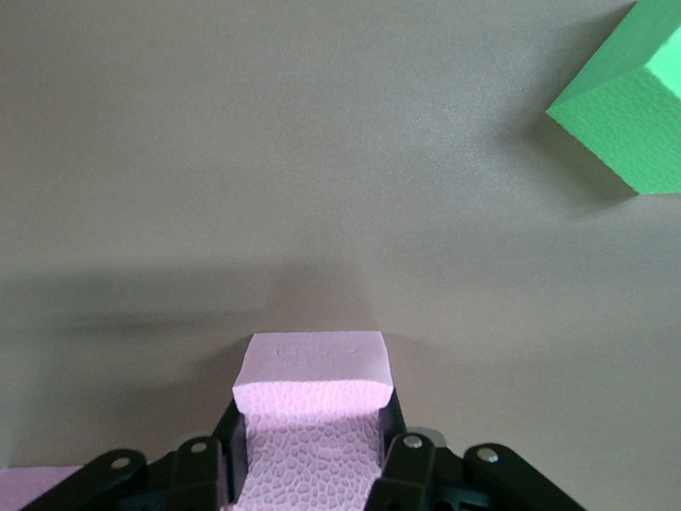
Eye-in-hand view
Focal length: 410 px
point (632,351) camera depth: 7.8in
point (268,299) camera distance: 7.6in
distance camera to point (462,202): 7.4in
far object point (66,291) vs the pale pink block near (308,411): Point (66,291)
point (92,99) distance from lens: 7.2in
sensor-to-point (582,169) distance: 7.4in
distance from camera to point (86,192): 7.3in
distance between point (86,192) and the pale pink block near (308,411): 5.6in
